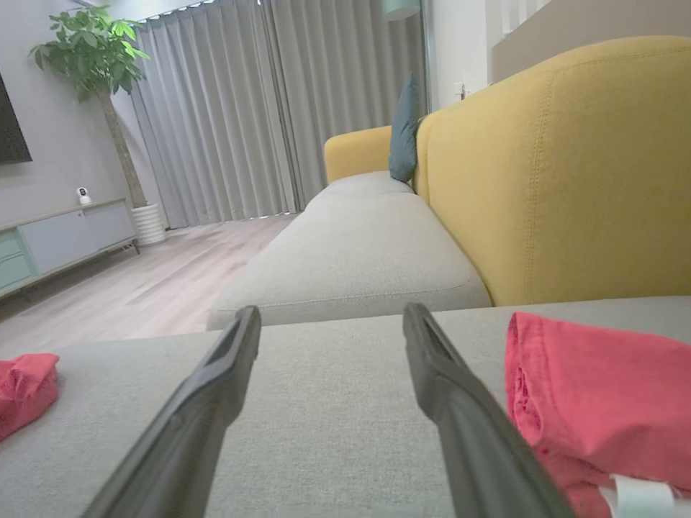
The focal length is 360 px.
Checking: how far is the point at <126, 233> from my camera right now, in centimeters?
287.9 cm
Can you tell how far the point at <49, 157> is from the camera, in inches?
103.3 in
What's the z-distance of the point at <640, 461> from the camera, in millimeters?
182 mm
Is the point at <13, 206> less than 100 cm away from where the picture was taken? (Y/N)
N
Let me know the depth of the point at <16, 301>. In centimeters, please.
219.7 cm
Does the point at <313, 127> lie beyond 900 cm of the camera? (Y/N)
N
